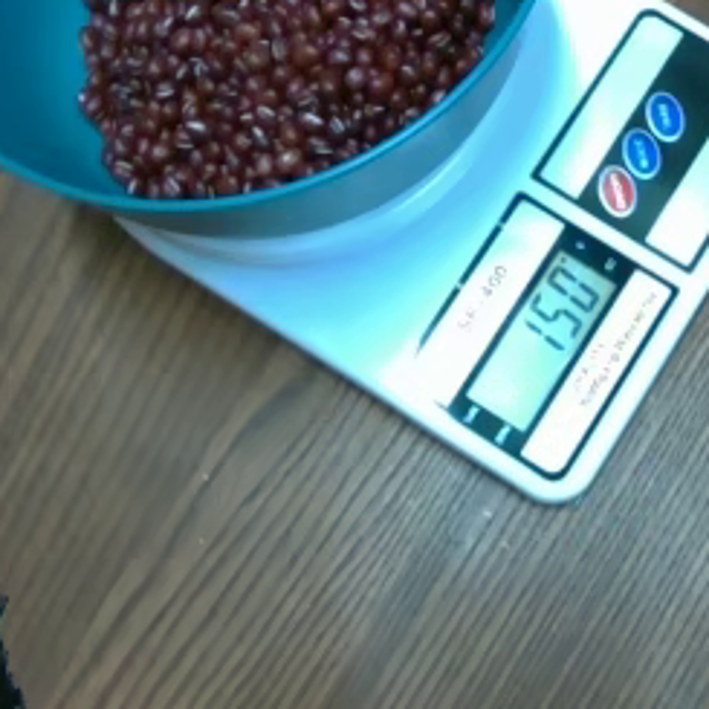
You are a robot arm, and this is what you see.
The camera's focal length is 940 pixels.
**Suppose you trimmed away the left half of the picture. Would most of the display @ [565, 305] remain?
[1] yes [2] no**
[1] yes

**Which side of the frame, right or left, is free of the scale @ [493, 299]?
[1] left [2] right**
[1] left

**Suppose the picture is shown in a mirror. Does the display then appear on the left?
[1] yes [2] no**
[1] yes

